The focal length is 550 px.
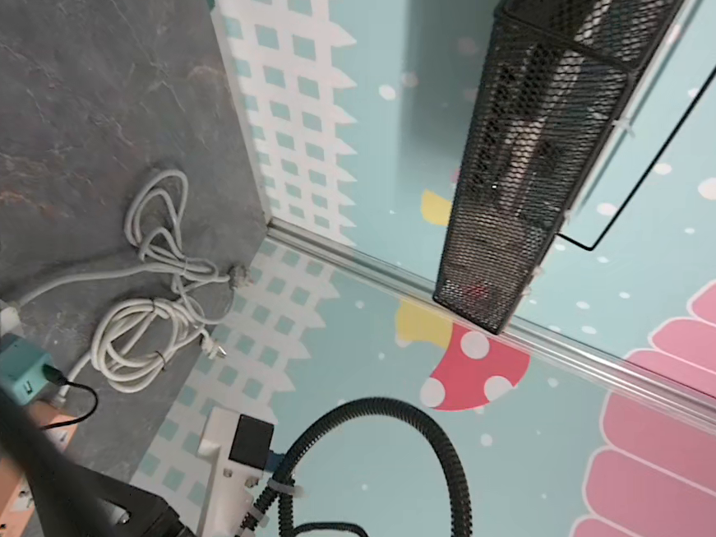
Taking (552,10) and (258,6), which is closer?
(552,10)

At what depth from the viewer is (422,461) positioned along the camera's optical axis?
2.881ft

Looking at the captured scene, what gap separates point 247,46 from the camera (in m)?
0.697

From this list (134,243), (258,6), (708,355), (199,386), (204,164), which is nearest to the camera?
(134,243)

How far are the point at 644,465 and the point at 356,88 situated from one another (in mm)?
682

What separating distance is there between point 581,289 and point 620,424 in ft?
0.775

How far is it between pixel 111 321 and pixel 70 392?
87 mm

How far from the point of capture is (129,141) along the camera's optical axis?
21.34 inches

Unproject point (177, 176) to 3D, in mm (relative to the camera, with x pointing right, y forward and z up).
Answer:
(-212, 627, 100)

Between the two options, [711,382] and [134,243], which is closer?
[134,243]

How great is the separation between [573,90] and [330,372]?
0.684 m

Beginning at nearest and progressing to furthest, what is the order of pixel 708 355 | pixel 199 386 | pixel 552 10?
pixel 552 10 < pixel 708 355 < pixel 199 386

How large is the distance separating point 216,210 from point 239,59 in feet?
0.628

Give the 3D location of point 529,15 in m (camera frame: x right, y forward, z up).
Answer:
(0.094, 0.327, 0.132)

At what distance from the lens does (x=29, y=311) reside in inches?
18.94

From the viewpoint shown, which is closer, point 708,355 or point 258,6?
point 258,6

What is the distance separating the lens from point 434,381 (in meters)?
0.939

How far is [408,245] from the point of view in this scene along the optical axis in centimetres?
92.8

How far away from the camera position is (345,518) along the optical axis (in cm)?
83.6

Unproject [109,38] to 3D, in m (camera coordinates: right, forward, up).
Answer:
(-0.220, 0.470, 0.189)

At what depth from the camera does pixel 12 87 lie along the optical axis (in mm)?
392

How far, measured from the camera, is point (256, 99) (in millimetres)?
780

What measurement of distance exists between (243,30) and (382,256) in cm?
44.3
